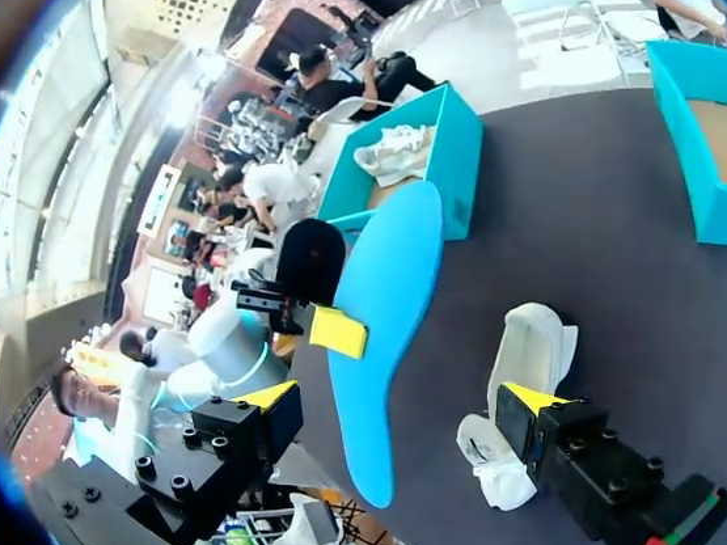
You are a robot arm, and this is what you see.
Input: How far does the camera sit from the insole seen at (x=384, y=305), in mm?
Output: Approx. 162mm.
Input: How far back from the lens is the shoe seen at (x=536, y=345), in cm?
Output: Approx. 27.0cm.
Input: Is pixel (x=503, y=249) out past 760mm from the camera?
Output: No.
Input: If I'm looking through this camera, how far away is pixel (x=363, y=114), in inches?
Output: Approx. 67.4in.
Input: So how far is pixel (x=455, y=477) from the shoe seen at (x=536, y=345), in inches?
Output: Approx. 10.9in.
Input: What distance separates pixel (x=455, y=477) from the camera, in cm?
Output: Approx. 34.7cm.
